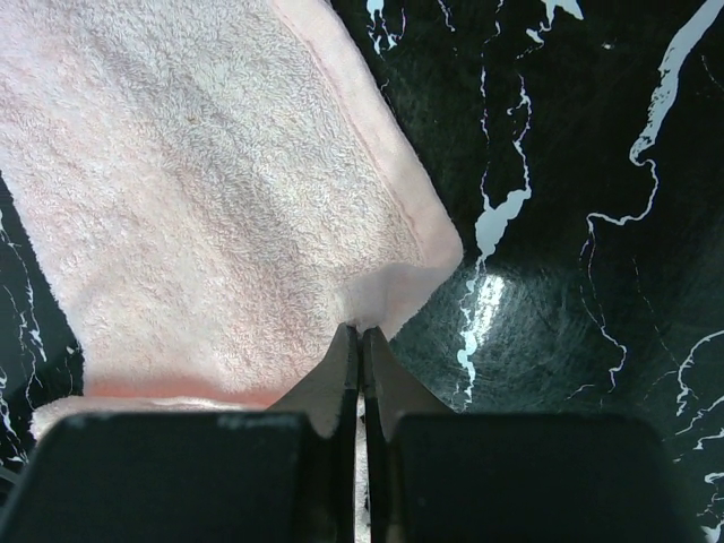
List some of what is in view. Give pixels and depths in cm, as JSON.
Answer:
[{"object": "pink towel", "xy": [215, 170], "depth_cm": 18.4}]

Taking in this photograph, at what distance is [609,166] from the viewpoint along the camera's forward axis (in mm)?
141

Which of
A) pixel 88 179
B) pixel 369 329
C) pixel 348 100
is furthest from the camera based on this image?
pixel 88 179

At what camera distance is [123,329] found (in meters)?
0.234

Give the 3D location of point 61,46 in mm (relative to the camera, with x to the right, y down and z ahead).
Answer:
(-127, -95, 182)

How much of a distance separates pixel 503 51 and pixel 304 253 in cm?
10.4

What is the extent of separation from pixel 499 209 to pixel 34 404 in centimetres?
38.2

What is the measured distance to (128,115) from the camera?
7.27 inches

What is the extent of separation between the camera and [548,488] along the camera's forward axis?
31mm

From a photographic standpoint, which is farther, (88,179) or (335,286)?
(88,179)

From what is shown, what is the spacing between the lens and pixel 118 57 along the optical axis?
177mm

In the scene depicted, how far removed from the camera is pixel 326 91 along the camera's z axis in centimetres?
16.0

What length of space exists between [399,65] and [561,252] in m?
0.086

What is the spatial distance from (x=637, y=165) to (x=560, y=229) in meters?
0.030

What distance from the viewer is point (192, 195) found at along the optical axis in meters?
0.191

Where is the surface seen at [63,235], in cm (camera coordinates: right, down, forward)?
(-15.7, -2.1, 22.8)

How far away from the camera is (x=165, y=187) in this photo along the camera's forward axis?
0.194 meters

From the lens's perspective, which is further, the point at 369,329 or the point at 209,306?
the point at 209,306
